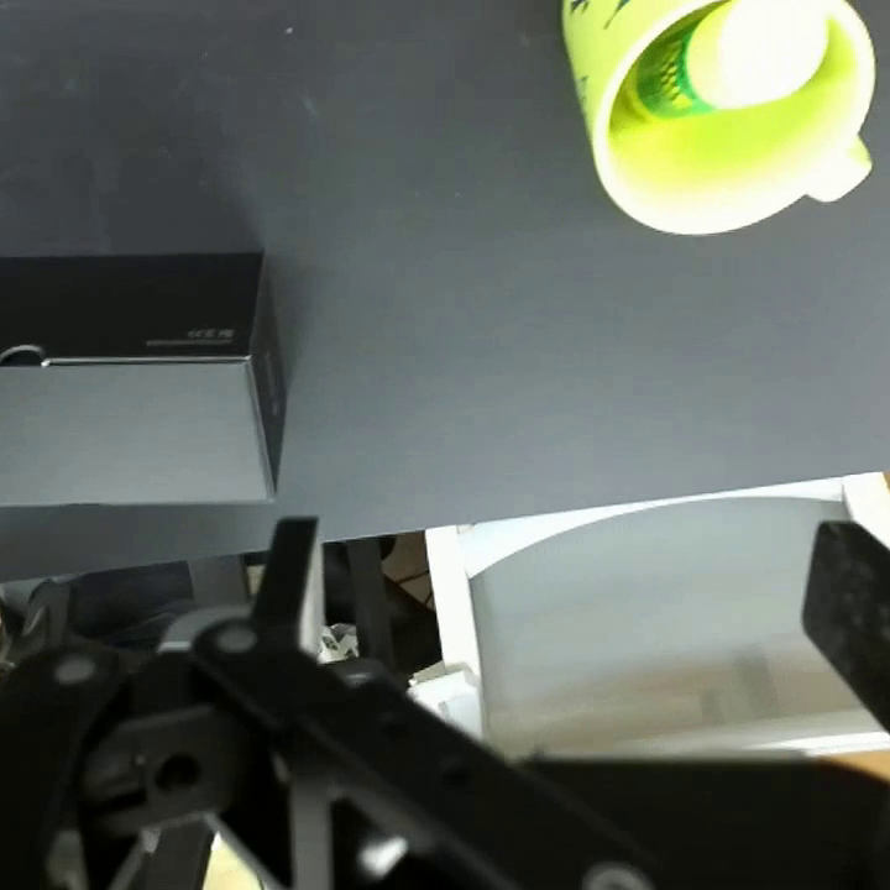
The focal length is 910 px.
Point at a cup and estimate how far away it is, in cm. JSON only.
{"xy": [694, 186], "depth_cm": 32.9}
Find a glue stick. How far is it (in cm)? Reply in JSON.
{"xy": [754, 57], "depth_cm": 26.2}
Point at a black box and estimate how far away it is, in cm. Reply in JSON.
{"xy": [36, 427], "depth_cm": 42.7}
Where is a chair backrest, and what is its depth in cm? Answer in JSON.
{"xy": [655, 607], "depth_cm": 102.1}
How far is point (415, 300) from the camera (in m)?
0.474
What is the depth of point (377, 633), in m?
1.142
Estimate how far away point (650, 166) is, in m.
0.333
